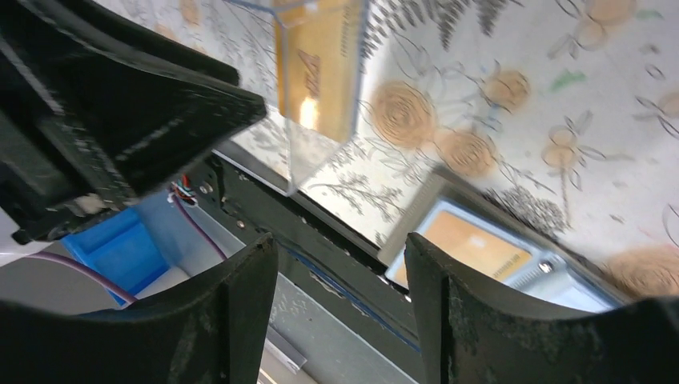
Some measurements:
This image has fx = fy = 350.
In this picture, how far from the camera is the surface at (491,249) in inches? Just the number.
Answer: 7.6
Which is the more faraway one, the surface at (213,256) or the surface at (34,102)?
Answer: surface at (213,256)
What is the depth value of the surface at (549,158) in inches? Just the number.
Answer: 6.3
How far does the surface at (145,312) lie from the point of view of this shot in inches? Just the number.
Answer: 2.5
Tell me whether the surface at (571,171) is closer to the camera than the surface at (283,349).
Answer: Yes.
